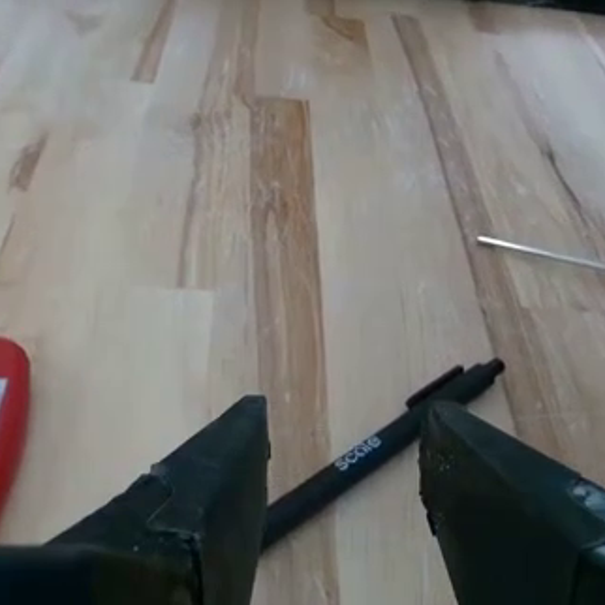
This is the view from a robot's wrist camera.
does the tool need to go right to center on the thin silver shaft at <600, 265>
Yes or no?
yes
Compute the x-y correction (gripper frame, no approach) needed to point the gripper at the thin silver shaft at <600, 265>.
13.8 cm to the right, then 2.0 cm down.
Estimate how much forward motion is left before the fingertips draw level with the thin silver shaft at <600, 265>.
About 18.3 cm.
